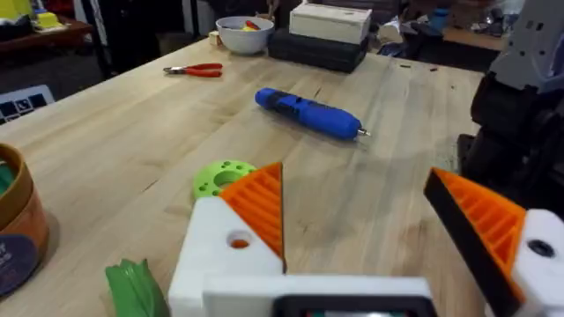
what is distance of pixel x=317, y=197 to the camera 42.2 centimeters
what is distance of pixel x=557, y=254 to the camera 13.5 centimeters
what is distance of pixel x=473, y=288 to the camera 32.6 centimeters
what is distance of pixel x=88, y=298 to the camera 29.6 centimeters
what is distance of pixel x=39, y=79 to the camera 281.6 centimeters
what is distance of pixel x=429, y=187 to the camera 18.6 centimeters
